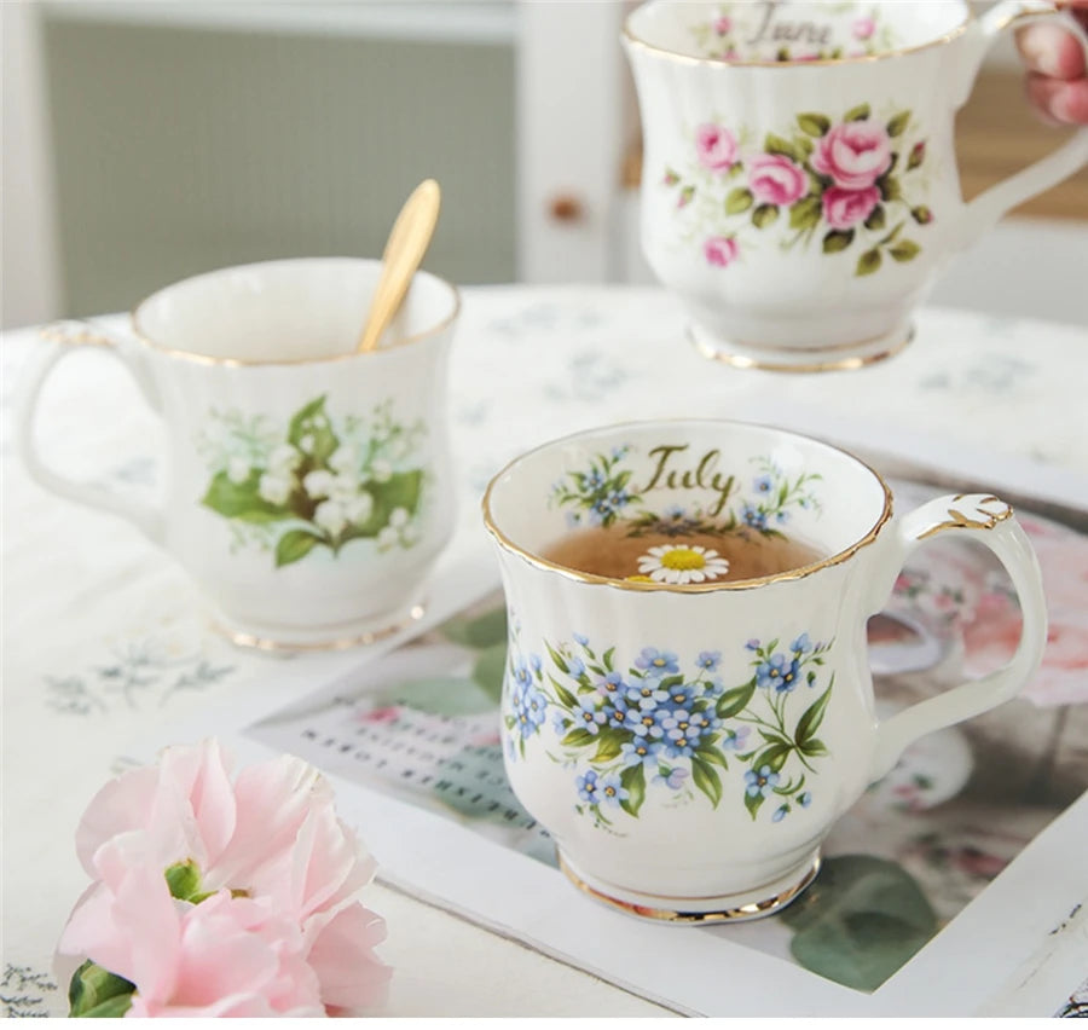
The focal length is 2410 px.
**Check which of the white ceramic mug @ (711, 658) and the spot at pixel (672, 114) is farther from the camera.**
spot at pixel (672, 114)

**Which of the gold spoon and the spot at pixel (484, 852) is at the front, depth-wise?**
spot at pixel (484, 852)

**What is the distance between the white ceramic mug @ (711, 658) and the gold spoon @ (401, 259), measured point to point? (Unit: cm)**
21.3

